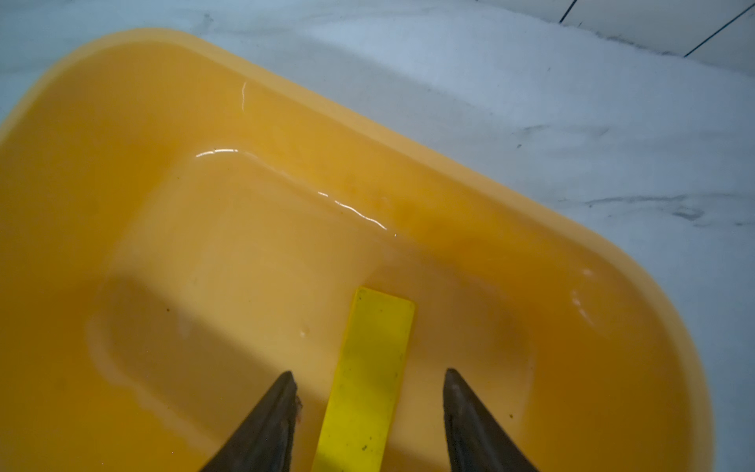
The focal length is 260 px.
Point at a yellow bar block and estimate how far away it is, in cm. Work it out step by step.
Pixel: (365, 389)
Opposite edges: (334, 378), (398, 394)
Size in the image = √((398 - 334)² + (394 - 378)²) = 66 px
Physical size ≈ 3.1 cm
Distance = focal length · physical size / size in the image = 260 · 3.1 / 66 = 12.2 cm
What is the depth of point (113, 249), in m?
0.144
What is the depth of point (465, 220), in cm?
10.5
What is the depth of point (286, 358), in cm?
14.0
